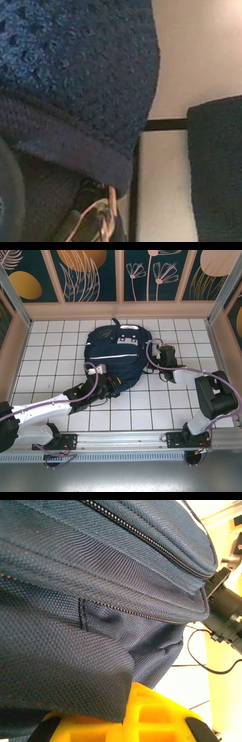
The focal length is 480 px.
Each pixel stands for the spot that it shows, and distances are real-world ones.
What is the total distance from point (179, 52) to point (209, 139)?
0.034 metres

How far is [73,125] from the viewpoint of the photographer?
0.309ft

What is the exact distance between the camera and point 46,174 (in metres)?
0.091

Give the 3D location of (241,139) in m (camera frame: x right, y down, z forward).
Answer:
(0.037, 0.006, 0.149)

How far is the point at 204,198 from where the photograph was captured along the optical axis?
0.486 ft

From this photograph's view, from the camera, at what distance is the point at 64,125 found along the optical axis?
0.306 feet

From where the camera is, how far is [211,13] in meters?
0.167

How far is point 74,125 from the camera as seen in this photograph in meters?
0.094

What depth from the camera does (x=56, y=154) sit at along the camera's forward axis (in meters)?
0.090

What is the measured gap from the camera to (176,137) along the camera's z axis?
0.159 metres

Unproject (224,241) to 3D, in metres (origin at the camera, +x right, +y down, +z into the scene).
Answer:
(0.030, 0.035, 0.143)

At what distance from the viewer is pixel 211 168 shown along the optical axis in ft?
0.491

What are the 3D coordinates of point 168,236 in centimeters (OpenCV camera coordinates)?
(1.5, 3.6, 15.1)
